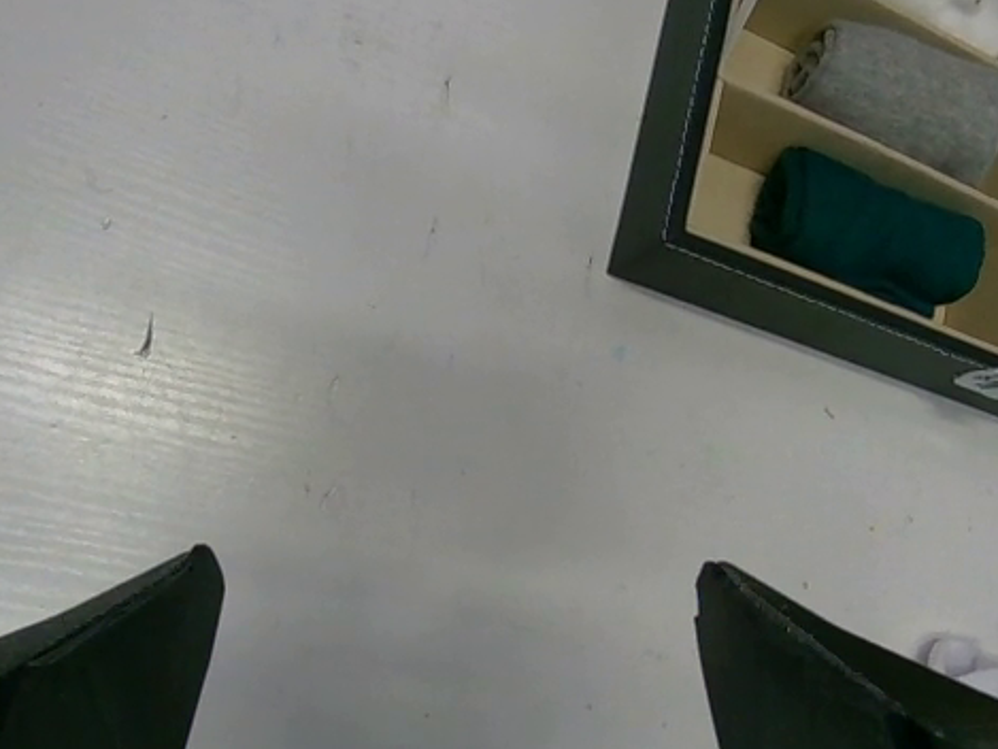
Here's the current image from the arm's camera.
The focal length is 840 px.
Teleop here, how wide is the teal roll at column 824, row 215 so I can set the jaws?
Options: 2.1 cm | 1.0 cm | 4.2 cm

4.2 cm

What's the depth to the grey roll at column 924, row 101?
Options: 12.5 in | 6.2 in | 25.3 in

12.5 in

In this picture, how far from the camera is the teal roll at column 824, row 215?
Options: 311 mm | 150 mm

311 mm

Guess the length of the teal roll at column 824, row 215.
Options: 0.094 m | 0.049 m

0.094 m

